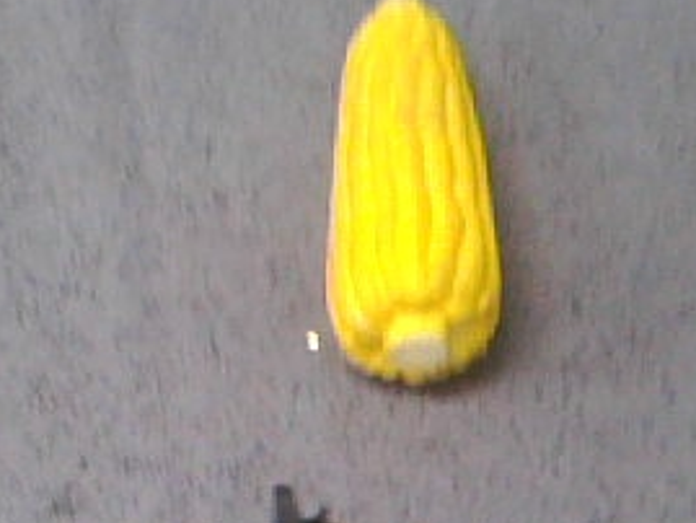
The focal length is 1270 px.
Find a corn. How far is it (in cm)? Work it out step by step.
Pixel: (410, 218)
Opposite edges: (332, 186), (487, 186)
Size in pixels = 487 - 332 = 155 px
True size: about 4.7 cm
Depth = focal length * true size / size in pixels = 1270 * 4.7 / 155 = 38.5 cm
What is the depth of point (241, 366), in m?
0.39
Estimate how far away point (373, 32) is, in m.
0.44
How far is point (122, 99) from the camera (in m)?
0.48
